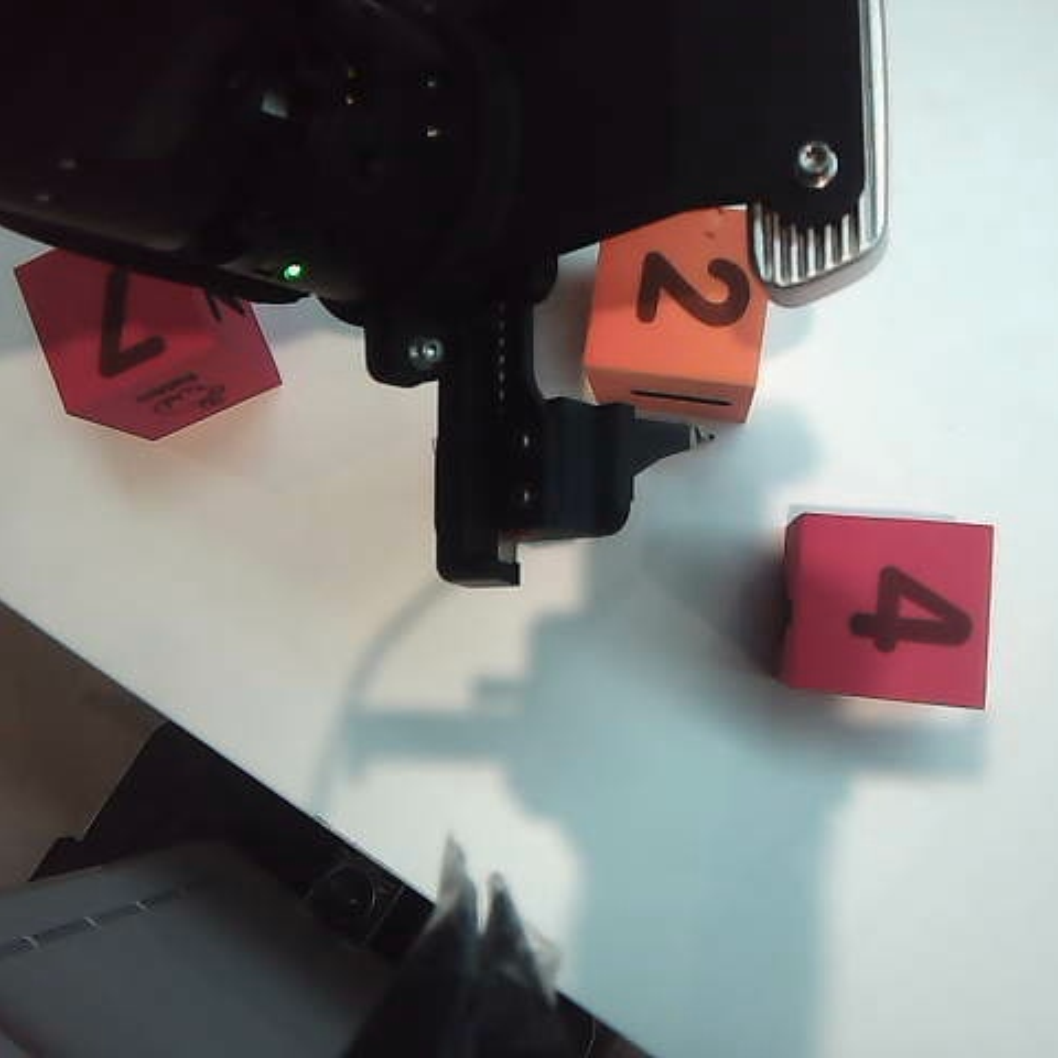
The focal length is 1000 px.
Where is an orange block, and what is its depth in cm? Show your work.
Pixel: (679, 298)
Edge pixels: (593, 295), (763, 320)
Size in the image = √((763 - 593)² + (320 - 295)²) = 172 px
Real size ≈ 4.9 cm
Distance from the camera = focal length · real size / size in the image = 1000 · 4.9 / 172 = 28.5 cm
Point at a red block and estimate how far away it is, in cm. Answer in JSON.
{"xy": [150, 353], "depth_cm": 30.2}
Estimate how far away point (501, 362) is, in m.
0.213
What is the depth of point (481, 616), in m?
0.334
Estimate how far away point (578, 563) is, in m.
0.333
